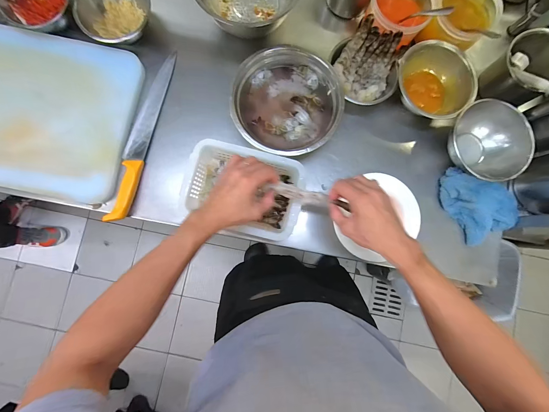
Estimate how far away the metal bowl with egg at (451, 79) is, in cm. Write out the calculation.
Edge pixels: (398, 79), (477, 79)
Actual span: about 17.8 cm
Span in pixels = 477 - 398 = 79 px
Focal length: about 250 px
Distance = focal length * actual span / span in pixels = 250 * 17.8 / 79 = 56.3 cm
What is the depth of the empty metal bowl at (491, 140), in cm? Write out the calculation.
Edge pixels: (447, 143), (535, 143)
Actual span: about 19.4 cm
Span in pixels = 535 - 447 = 88 px
Distance = focal length * actual span / span in pixels = 250 * 19.4 / 88 = 55.1 cm
